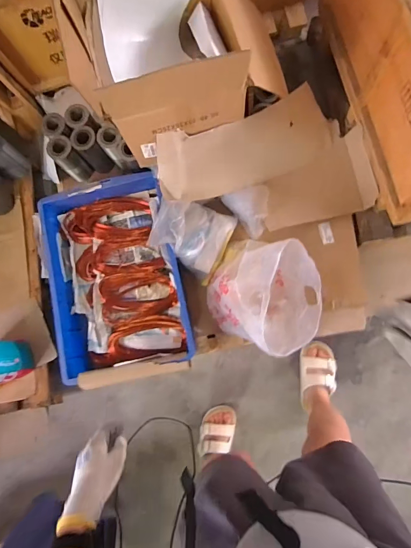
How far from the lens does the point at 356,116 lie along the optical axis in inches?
49.27

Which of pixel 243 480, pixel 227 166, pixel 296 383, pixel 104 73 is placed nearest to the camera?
pixel 243 480

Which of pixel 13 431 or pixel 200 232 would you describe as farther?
pixel 13 431

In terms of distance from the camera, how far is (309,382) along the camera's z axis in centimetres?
129.9

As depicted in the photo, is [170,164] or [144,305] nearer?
[170,164]

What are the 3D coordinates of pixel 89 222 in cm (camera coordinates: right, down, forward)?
(-42.4, -18.9, 129.3)

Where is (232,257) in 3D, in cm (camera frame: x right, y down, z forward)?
(9.7, -6.0, 129.2)

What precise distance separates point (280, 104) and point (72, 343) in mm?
1054

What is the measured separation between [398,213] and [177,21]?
913mm

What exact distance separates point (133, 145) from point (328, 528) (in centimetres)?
100.6

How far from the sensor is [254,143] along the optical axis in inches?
46.60

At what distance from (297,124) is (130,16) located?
0.599m

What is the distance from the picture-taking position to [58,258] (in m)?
1.289

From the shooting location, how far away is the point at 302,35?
5.059ft

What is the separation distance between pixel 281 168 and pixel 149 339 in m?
0.769

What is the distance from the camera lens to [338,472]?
2.324 feet

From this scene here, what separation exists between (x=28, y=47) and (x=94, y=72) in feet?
1.879

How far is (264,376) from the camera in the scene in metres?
1.366

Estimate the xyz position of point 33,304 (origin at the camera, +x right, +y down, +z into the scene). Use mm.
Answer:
(-665, 117, 1371)

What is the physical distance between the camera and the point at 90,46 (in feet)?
3.193

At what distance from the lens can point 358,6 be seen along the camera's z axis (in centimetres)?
110.9

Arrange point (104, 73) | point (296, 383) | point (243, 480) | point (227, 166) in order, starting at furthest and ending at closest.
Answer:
point (296, 383), point (227, 166), point (104, 73), point (243, 480)

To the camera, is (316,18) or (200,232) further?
(316,18)
